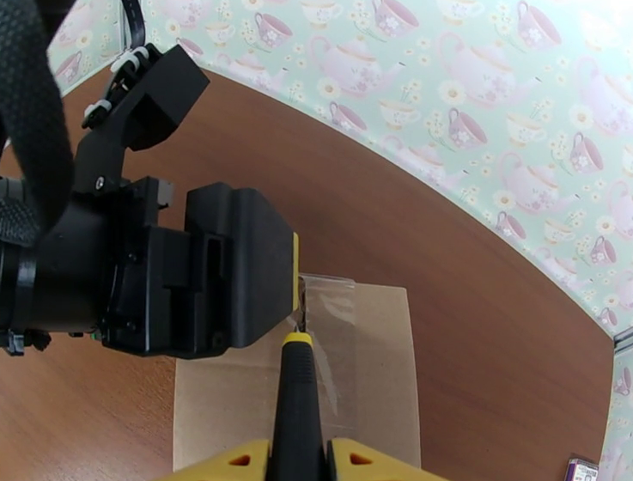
1. Checking: how far is the point at (x=547, y=58) from my camera right now?
[A] 643 millimeters
[B] 169 millimeters
[C] 330 millimeters
C
2. Checking: how far is the point at (x=67, y=436) from my camera right now?
[A] 144 millimeters
[B] 236 millimeters
B
3. Checking: how far is the point at (x=565, y=471) from my camera right now?
[A] 648 millimeters
[B] 341 millimeters
B
4. Checking: how far is the point at (x=462, y=327) from my camera right now?
[A] 599 millimeters
[B] 414 millimeters
[C] 286 millimeters
[D] 868 millimeters
B
5. Checking: how far is the point at (x=513, y=9) from my camera right now?
[A] 791 millimeters
[B] 495 millimeters
[C] 310 millimeters
[D] 194 millimeters
C
6. Checking: how far is the point at (x=197, y=12) from my camera right now?
[A] 1685 millimeters
[B] 498 millimeters
[C] 3099 millimeters
[D] 916 millimeters
B
